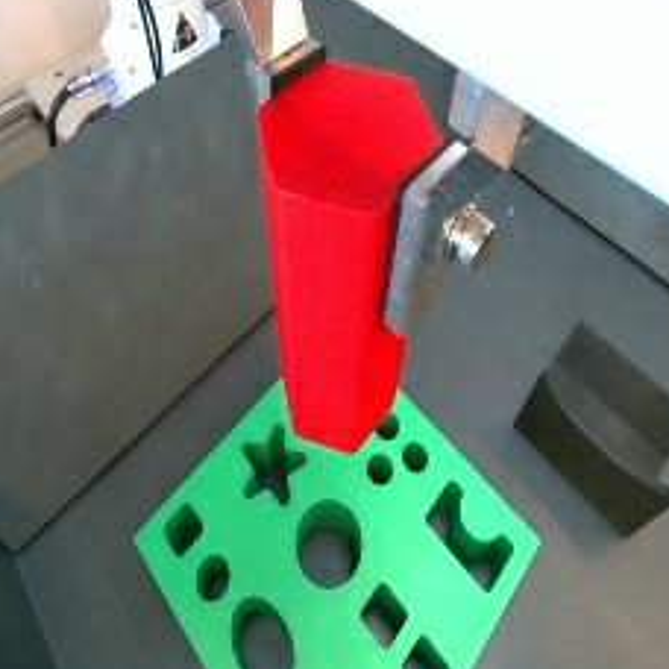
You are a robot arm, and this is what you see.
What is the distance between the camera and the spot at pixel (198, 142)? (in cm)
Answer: 44.8 centimeters.
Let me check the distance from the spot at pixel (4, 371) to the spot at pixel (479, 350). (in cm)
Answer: 44.8 centimeters.
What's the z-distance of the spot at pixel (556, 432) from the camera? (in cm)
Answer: 41.9 centimeters.
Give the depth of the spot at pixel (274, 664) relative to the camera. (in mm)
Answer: 362 millimeters.
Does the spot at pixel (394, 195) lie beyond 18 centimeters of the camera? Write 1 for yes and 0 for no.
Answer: 0
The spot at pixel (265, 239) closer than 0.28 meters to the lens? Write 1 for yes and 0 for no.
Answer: 0
